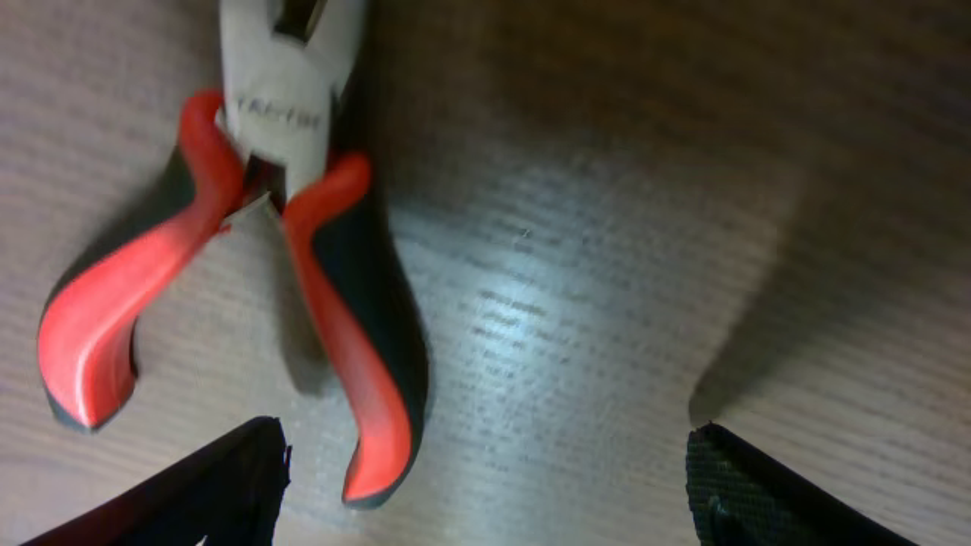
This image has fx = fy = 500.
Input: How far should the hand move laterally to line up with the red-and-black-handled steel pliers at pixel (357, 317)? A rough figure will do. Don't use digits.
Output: left by twenty millimetres
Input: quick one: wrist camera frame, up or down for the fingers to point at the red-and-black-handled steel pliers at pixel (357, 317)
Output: up
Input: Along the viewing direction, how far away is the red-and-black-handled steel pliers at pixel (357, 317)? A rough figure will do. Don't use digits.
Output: seventy-seven millimetres
